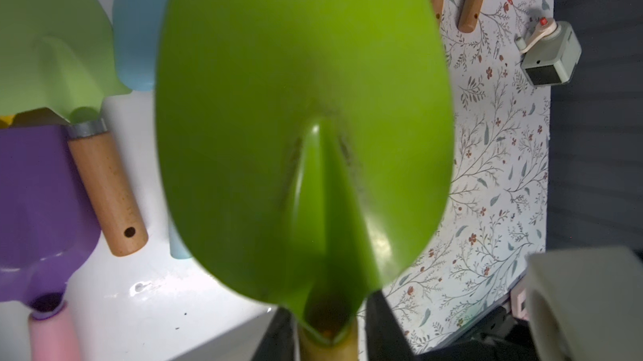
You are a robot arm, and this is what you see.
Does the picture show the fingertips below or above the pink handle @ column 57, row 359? above
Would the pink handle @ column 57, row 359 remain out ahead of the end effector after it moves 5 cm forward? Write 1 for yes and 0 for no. 0
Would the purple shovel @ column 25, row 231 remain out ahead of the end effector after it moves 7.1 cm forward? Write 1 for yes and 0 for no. 0
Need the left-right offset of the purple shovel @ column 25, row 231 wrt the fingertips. left by 16.3 cm
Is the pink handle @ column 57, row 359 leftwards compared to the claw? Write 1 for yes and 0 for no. 1
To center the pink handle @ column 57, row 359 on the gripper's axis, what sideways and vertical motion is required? left by 16.3 cm, then down by 9.1 cm
